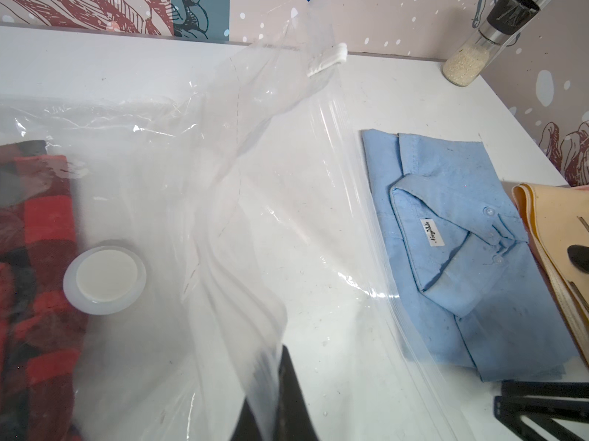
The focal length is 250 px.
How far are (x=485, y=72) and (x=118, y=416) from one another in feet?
2.814

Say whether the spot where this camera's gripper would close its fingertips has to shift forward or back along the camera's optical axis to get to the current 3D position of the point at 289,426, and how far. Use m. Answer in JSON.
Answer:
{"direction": "back", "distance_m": 0.034}

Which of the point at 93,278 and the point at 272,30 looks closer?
the point at 93,278

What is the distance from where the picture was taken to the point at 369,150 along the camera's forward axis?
0.349m

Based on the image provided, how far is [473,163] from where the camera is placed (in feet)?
1.236

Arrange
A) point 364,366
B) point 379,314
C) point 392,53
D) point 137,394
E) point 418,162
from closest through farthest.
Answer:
point 137,394, point 364,366, point 379,314, point 418,162, point 392,53

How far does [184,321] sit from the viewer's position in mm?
198

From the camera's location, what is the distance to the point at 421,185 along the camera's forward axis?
338 millimetres

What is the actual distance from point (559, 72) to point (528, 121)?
0.086 meters

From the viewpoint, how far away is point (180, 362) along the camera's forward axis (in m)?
0.187

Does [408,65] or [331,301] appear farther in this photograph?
[408,65]

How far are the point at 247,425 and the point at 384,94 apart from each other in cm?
47.8

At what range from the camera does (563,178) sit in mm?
487

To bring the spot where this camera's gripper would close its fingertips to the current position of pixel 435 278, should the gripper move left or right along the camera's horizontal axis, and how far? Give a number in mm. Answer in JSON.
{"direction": "right", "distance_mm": 158}

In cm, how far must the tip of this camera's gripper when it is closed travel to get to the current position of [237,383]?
12.8

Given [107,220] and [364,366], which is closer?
[107,220]

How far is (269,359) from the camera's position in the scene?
0.279 feet

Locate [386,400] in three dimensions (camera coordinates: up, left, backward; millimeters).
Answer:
(-146, -78, -226)

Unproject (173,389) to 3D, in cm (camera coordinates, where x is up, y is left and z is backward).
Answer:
(-11.8, 9.0, -17.8)

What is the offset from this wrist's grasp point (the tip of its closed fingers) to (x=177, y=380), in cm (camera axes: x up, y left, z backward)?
(-6.5, 7.9, -8.6)

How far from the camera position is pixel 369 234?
288 mm

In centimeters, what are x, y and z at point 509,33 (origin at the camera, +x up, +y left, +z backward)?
(29.7, -36.0, -45.0)

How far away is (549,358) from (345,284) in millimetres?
223

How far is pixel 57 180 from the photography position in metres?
0.202

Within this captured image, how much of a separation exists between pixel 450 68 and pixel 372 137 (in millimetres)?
303

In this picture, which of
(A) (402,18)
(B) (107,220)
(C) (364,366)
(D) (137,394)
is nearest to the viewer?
(D) (137,394)

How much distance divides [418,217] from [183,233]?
10.49 inches
